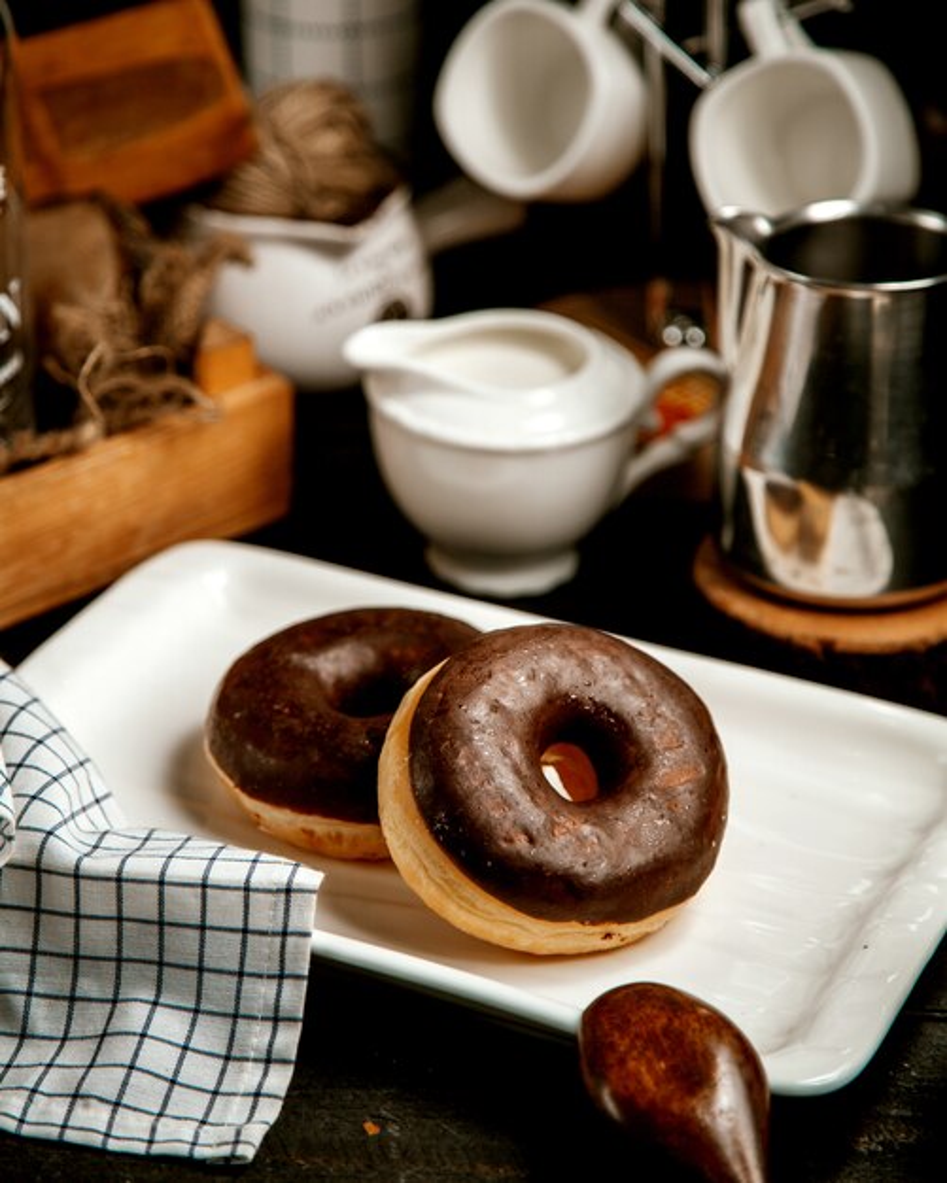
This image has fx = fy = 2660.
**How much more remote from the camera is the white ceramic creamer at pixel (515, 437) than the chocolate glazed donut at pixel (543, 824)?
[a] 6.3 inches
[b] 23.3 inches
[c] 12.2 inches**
[a]

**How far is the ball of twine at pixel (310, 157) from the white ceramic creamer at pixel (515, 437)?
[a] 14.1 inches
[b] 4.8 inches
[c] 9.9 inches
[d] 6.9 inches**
[d]

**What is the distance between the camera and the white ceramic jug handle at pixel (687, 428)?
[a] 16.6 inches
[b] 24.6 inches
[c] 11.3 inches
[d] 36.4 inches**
[d]

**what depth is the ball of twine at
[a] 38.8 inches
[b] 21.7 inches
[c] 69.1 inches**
[a]

